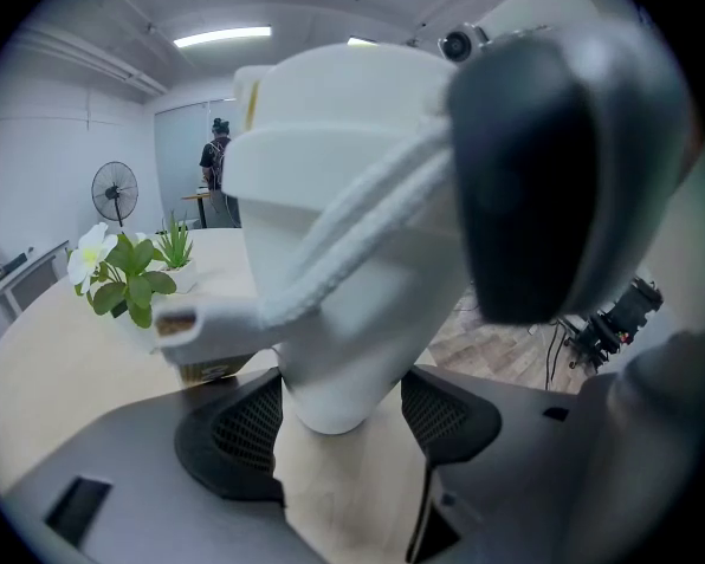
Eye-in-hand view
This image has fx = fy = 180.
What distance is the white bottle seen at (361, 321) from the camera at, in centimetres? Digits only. 4.2
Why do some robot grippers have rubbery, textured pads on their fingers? The pads add friction so that objects are less likely to slip out.
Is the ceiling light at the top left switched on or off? It is switched on.
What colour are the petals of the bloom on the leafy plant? The petals are white.
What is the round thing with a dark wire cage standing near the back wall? An electric fan
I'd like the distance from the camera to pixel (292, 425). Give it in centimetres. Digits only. 12.0
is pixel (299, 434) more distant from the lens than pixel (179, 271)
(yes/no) No.
